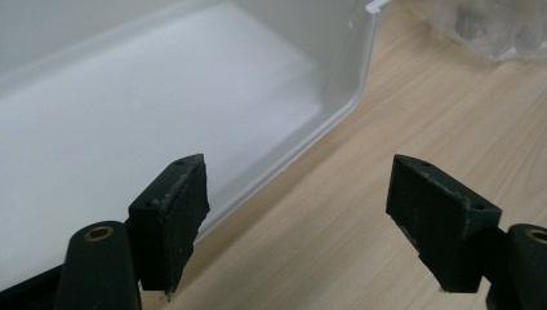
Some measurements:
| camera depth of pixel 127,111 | 20 cm |
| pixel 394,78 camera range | 24 cm |
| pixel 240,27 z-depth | 26 cm |
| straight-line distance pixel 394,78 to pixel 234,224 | 18 cm |
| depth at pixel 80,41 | 23 cm |
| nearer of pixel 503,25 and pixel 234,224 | pixel 234,224 |
